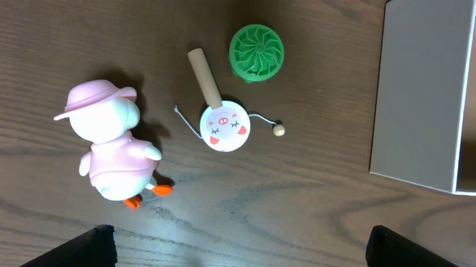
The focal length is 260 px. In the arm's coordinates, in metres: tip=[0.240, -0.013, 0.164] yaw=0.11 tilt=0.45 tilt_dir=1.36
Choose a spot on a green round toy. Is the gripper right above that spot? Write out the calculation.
Green round toy: pixel (256, 52)
Where the gripper would land: (209, 173)
Offset right in the picture ≈ 0.039 m
Offset up in the picture ≈ 0.114 m
Picture right, in the arm's axes = (cos(yaw), sin(yaw)) = (cos(0.11), sin(0.11)) = (0.994, 0.110)
Picture up, in the arm's axes = (-sin(yaw), cos(yaw)) = (-0.110, 0.994)
Move = offset right * picture right + offset up * picture up = 0.039 * (0.994, 0.110) + 0.114 * (-0.110, 0.994) = (0.026, 0.118) m
Target = tip + move = (0.240, -0.013) + (0.026, 0.118) = (0.266, 0.105) m
Length of the move = sqrt(0.026^2 + 0.118^2) = 0.121 m
Lined up (within 0.02 m)? 0.121 >= 0.02, so no
